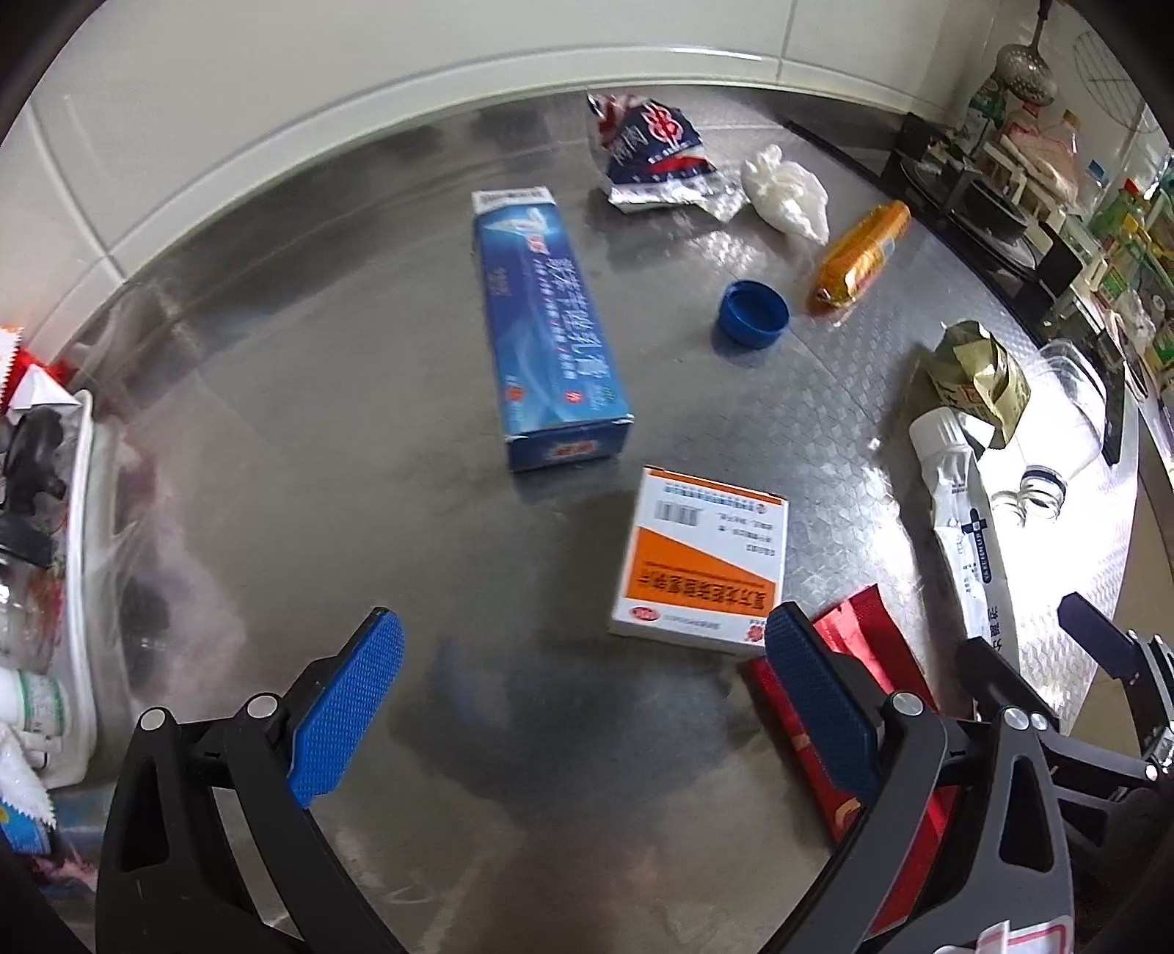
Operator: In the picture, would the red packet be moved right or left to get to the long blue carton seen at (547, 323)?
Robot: left
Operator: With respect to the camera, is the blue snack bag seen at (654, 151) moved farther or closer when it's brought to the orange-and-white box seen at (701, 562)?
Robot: closer
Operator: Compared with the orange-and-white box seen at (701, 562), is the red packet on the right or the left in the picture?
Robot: right
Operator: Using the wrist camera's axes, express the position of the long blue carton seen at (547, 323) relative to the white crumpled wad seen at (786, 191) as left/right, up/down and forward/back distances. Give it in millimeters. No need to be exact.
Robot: left: 137 millimeters, then down: 123 millimeters, then back: 63 millimeters
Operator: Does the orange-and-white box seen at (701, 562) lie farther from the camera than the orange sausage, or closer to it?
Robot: closer
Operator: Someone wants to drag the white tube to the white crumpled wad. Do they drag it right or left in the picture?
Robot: left
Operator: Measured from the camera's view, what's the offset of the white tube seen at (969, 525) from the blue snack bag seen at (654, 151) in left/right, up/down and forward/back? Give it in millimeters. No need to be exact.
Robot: right: 131 millimeters, then down: 196 millimeters, then back: 50 millimeters
